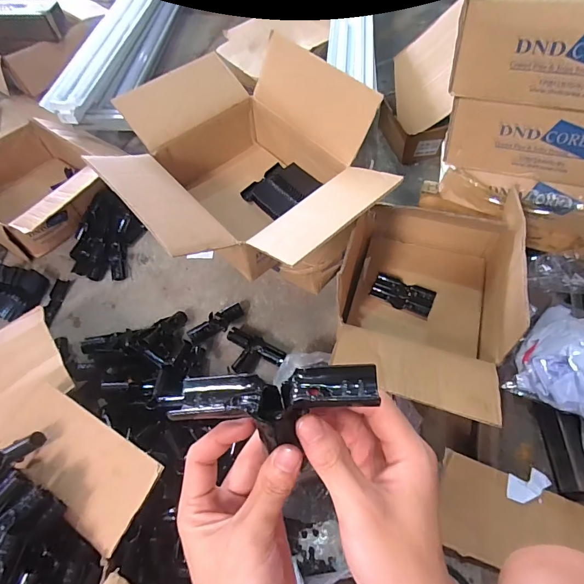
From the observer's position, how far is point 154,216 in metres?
0.64

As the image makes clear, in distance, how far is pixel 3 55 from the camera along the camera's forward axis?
4.372ft

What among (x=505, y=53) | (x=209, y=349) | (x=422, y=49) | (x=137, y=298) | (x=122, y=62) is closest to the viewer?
(x=505, y=53)

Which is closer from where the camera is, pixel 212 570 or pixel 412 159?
pixel 212 570

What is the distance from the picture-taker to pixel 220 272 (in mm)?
978

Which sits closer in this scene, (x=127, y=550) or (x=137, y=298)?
(x=127, y=550)

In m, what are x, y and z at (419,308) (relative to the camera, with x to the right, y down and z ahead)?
(0.268, 0.034, 0.834)

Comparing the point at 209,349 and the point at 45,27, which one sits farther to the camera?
the point at 45,27

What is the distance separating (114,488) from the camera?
0.59 meters

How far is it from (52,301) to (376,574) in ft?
3.15

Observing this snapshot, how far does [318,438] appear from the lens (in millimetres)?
233

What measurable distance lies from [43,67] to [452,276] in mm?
1539

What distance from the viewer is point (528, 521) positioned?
2.104 feet

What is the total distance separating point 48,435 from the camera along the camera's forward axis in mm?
615

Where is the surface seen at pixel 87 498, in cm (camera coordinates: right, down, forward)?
(-29.9, 30.2, 58.0)

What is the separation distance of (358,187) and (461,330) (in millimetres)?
360

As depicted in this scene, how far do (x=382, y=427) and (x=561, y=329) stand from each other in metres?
0.62

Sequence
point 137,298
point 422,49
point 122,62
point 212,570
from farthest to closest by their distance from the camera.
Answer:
1. point 122,62
2. point 422,49
3. point 137,298
4. point 212,570

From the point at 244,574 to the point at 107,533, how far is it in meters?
0.45

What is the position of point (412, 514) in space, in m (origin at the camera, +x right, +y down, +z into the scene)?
(0.068, 0.125, 0.223)

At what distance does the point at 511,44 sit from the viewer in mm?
545

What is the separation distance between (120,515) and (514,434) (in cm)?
68.6

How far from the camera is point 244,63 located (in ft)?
4.09
